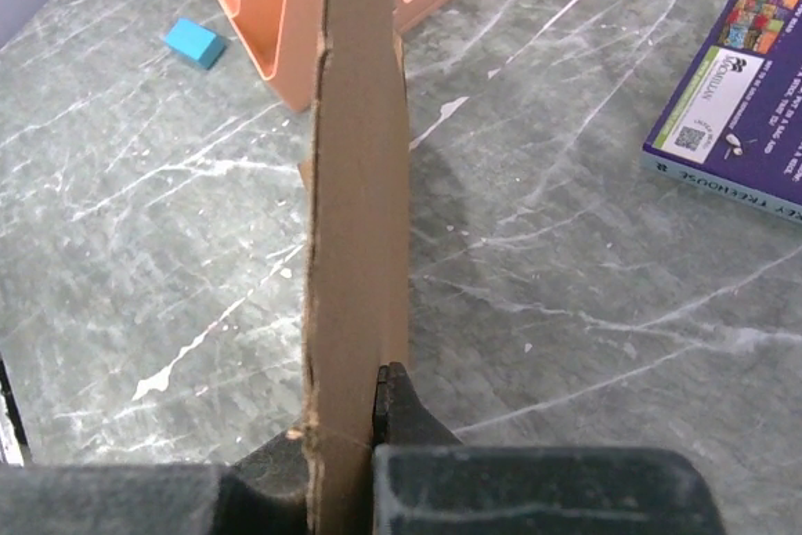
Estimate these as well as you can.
**The box located at (741,132) is where the small blue block located at (194,42) has to end up. Which way does it move, left or right?
A. right
B. left**
A

**Down or up: in the picture, where is the small blue block located at (194,42) compared with the box located at (741,132)?
A. down
B. up**
B

**For grasp planning: is the width of the small blue block located at (194,42) more than 6.7 centimeters?
A. No
B. Yes**
A

**What is the depth of the box located at (741,132) relative to the small blue block located at (194,42), as seen from the camera: farther or closer?
A. farther
B. closer**
B

